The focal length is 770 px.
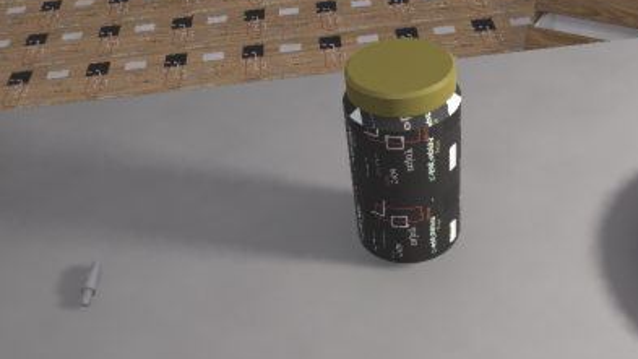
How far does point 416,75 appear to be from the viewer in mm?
405

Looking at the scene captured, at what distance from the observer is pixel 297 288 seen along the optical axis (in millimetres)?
467

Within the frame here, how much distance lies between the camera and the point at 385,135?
1.335 feet

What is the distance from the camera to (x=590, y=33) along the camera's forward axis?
198.7cm

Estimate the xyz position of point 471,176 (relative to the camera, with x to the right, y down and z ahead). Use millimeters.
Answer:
(106, -2, 530)

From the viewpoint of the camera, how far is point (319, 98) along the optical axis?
0.628m

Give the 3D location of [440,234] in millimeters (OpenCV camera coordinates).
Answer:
(73, 33, 455)

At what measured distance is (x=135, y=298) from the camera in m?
0.478

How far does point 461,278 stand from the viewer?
45.6 centimetres

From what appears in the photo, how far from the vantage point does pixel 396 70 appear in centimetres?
41.1
